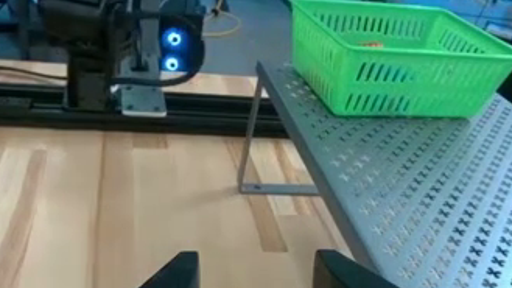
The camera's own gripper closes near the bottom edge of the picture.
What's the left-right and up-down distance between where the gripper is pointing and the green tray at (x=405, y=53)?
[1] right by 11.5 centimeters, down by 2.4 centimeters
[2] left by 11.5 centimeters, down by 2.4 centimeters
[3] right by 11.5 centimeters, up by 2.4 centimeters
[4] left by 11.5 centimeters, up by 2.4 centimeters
[3] right by 11.5 centimeters, up by 2.4 centimeters
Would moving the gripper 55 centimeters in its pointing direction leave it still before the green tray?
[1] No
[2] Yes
[1] No
